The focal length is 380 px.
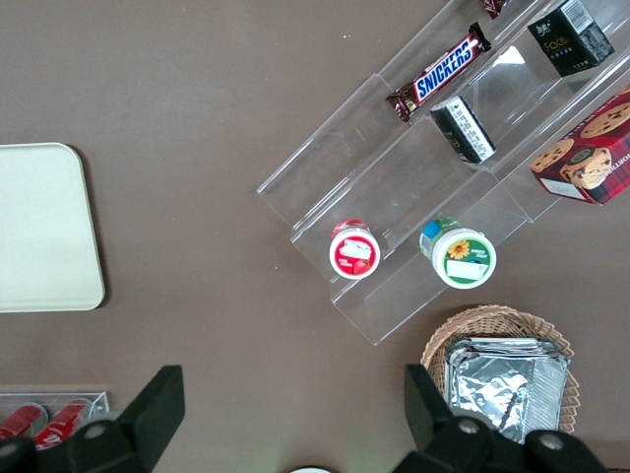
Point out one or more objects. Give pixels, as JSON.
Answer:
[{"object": "clear step shelf", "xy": [443, 168]}]

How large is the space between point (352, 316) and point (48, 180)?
507mm

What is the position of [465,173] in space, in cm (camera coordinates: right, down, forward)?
(21.2, -9.2, 55.2)

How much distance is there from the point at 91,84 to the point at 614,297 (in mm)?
855

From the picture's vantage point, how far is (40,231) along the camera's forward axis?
1.956 feet

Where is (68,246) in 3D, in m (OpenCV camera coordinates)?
(-0.401, 0.016, 0.600)

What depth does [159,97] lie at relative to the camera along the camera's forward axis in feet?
1.796

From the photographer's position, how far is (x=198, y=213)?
0.583 metres

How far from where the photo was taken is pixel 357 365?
629 millimetres

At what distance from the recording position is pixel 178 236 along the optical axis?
1.944 feet

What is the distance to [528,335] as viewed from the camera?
0.564 meters

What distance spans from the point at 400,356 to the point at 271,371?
8.54 inches

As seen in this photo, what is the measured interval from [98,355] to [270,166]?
44.0cm

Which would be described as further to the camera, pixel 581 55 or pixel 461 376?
pixel 461 376

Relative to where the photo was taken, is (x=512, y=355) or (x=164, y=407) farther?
(x=512, y=355)

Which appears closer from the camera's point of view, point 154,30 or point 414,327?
point 154,30

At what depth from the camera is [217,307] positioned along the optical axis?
2.023ft

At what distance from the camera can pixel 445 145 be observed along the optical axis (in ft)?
1.788
